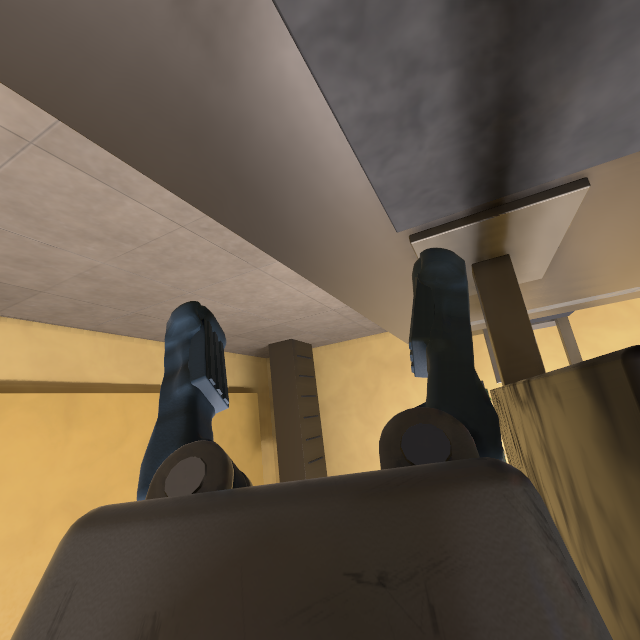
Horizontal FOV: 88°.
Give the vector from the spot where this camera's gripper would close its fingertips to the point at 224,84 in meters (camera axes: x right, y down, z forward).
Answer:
(-0.054, -0.132, 0.072)

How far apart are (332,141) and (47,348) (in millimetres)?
3131

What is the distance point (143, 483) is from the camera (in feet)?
0.241

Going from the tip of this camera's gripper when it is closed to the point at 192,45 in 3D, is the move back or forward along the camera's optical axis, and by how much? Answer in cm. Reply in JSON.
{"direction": "forward", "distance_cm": 5.0}

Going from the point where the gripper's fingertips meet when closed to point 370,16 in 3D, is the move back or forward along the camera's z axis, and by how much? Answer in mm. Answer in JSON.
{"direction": "forward", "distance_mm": 44}

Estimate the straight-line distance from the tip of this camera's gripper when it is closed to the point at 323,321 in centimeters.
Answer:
338.3

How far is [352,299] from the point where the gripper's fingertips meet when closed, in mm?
488

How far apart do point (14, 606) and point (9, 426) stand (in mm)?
1065

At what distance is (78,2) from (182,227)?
1.555m

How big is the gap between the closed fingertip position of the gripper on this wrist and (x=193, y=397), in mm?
54

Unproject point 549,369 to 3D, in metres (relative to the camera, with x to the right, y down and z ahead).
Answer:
(2.474, 0.534, 3.532)

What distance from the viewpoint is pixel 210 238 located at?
169.6 cm

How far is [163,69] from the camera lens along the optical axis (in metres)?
0.183

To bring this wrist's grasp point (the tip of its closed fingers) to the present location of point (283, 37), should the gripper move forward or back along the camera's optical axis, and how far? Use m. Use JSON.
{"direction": "forward", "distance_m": 0.052}

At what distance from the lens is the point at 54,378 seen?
2.526 meters

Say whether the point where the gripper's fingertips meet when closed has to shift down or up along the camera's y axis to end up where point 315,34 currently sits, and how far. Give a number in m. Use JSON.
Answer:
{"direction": "up", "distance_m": 0.141}

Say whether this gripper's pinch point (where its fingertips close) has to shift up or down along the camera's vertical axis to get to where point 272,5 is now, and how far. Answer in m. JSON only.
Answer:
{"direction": "up", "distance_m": 0.146}

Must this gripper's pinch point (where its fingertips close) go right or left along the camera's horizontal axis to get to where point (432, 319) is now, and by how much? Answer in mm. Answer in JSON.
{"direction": "right", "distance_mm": 33}

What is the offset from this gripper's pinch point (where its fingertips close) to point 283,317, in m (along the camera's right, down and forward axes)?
(-0.352, -0.016, 3.064)

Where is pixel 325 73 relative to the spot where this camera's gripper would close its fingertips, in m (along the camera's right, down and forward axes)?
(0.006, -0.136, 0.069)
